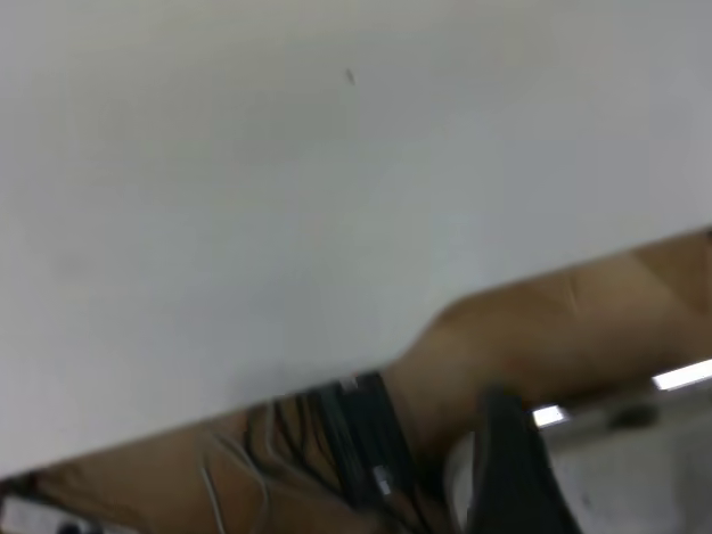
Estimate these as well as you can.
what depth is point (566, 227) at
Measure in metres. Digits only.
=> 0.391
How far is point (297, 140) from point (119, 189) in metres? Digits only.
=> 0.101
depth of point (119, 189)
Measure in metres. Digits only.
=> 0.386
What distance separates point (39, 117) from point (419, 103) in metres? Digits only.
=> 0.209
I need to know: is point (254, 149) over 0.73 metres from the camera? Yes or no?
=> No.
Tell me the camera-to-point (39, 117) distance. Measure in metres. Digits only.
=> 0.388
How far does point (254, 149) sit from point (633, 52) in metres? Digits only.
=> 0.223
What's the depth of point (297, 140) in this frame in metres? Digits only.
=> 0.391
